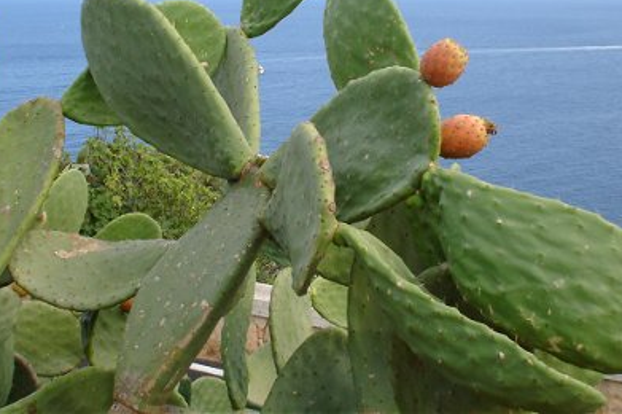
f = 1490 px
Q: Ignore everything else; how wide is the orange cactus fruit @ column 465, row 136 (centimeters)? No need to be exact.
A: 6 cm
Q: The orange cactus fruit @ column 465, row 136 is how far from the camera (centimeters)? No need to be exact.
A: 205 cm
